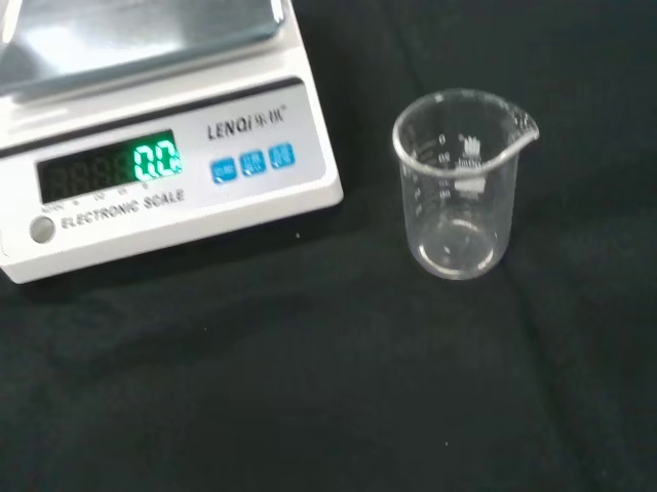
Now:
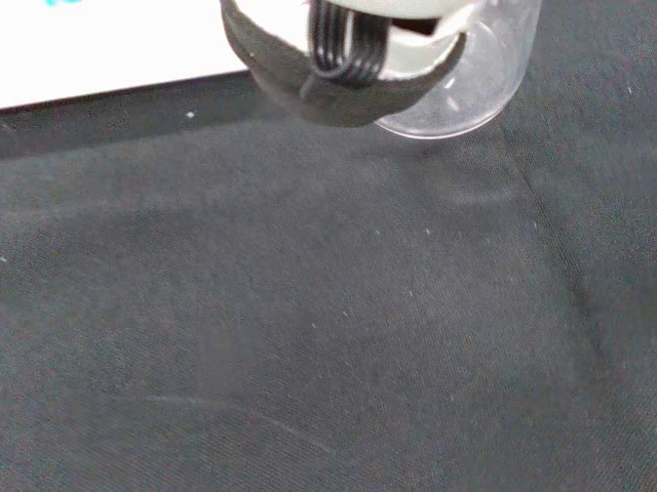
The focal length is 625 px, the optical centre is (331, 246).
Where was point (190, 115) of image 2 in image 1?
[297, 235]
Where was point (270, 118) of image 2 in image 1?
[343, 232]
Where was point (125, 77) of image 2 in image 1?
[257, 216]
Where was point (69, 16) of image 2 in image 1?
[224, 186]
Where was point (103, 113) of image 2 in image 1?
[244, 237]
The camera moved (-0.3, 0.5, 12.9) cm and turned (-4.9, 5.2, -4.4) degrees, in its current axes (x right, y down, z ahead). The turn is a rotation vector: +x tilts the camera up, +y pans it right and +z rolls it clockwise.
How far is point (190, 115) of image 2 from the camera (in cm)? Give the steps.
Same point in image 1: (297, 235)
Lens distortion: small
Corrected for the turn = (297, 235) rotated by (4.9, -5.2, 4.4) degrees = (242, 176)
Disparity in y = 176 - 115 = 61 px
Pixels from centre = 176 - 246 = -70 px
Depth = (focal length * move down - pixels from centre * move ahead) / disparity = (625 * 0.5 - (-70) * 12.9) / 61 = (312.5 - (-903)) / 61 = 1215.5 / 61 = 19.9 cm
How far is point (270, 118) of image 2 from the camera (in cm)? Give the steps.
Same point in image 1: (343, 232)
Lens distortion: small
Corrected for the turn = (343, 232) rotated by (4.9, -5.2, 4.4) degrees = (289, 177)
Disparity in y = 177 - 118 = 59 px
Pixels from centre = 177 - 246 = -69 px
Depth = (focal length * move down - pixels from centre * move ahead) / disparity = (625 * 0.5 - (-69) * 12.9) / 59 = (312.5 - (-890.1)) / 59 = 1202.6 / 59 = 20.4 cm
